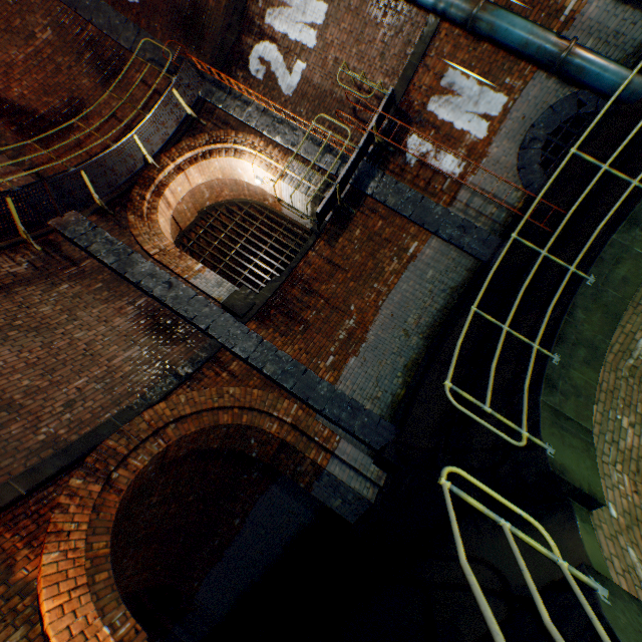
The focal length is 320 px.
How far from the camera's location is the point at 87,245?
745 cm

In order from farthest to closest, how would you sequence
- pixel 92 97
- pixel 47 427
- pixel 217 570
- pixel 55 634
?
pixel 217 570 > pixel 92 97 > pixel 47 427 > pixel 55 634

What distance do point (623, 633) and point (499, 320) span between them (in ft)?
17.7

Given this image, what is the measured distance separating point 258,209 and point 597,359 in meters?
10.8

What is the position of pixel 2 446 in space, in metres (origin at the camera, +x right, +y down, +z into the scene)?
(-4.25, 1.68, 4.29)

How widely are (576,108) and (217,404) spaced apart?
9759 mm

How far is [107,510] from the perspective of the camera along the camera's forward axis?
429 centimetres

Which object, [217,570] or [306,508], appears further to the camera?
[217,570]

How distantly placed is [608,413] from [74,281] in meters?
9.93

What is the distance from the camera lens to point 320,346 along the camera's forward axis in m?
7.68

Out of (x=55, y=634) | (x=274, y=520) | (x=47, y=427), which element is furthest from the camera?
(x=274, y=520)

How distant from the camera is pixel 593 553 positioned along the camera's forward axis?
3006mm

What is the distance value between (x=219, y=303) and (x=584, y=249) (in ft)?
23.0

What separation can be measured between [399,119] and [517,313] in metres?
5.73

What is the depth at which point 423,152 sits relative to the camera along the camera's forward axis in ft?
27.2

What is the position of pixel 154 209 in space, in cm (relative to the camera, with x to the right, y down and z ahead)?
(-448, -302, 866)

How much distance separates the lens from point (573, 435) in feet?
12.5

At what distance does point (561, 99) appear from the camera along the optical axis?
699 centimetres

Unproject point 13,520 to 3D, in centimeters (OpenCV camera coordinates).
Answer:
(-357, 231, 372)

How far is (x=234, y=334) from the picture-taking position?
7125mm

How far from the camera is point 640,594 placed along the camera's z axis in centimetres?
304

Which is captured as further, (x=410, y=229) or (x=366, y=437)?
(x=410, y=229)

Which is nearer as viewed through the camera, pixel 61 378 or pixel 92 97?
pixel 61 378
